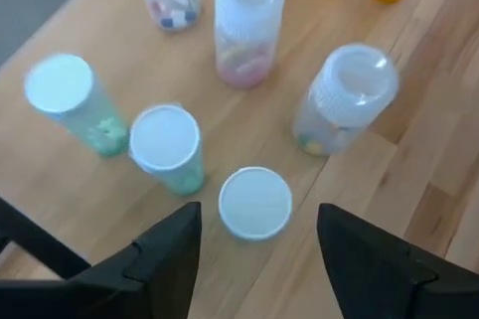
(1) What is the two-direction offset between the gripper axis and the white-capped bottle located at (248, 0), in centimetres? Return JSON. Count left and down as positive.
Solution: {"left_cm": 0.5, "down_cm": -7.5}
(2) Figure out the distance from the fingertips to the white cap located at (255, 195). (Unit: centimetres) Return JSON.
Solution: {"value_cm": 1.1}
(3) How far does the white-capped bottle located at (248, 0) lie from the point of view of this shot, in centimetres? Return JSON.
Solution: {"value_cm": 14.3}
